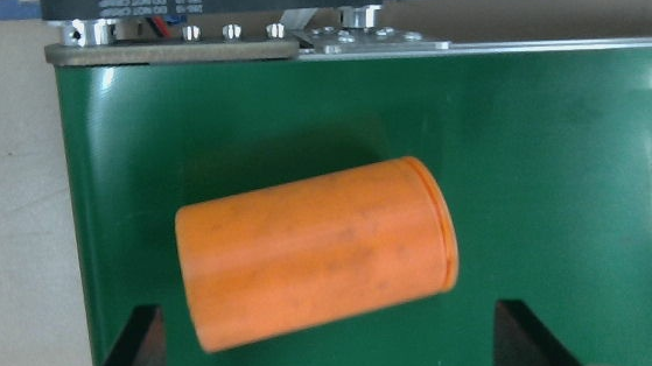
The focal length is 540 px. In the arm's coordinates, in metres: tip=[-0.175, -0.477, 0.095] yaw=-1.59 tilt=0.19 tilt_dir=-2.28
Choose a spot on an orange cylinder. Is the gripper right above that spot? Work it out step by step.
Orange cylinder: at (315, 254)
Where the gripper would land: (322, 310)
Error right in the image ≈ -0.001 m
Error up in the image ≈ 0.017 m
Image right, in the arm's axes = (cos(yaw), sin(yaw)) = (cos(-1.59), sin(-1.59)) = (-0.019, -1.000)
Image up, in the arm's axes = (-sin(yaw), cos(yaw)) = (1.000, -0.019)
Move = error right · image right + error up · image up = -0.001 · (-0.019, -1.000) + 0.017 · (1.000, -0.019) = (0.017, 0.001) m
New position = tip + move = (-0.175, -0.477) + (0.017, 0.001) = (-0.158, -0.476) m
Distance to move = √(0.017² + 0.001²) = 0.017 m
Lined up (within 0.02 m)? 0.017 < 0.02, so yes
